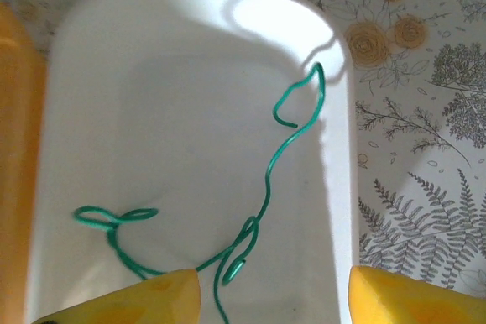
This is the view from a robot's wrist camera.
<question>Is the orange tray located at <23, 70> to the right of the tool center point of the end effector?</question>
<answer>no</answer>
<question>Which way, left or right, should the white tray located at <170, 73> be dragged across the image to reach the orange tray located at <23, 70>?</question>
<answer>left</answer>
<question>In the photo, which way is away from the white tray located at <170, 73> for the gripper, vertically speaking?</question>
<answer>down</answer>
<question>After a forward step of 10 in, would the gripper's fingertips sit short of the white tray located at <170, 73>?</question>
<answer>no</answer>
